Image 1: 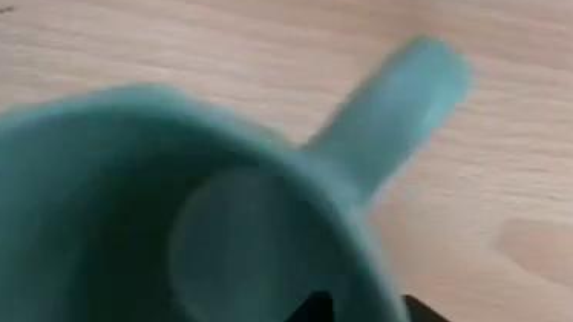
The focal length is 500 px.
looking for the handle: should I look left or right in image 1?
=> Right.
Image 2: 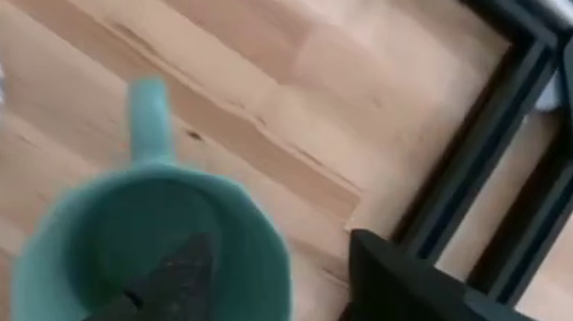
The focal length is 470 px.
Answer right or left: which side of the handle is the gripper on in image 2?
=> Right.
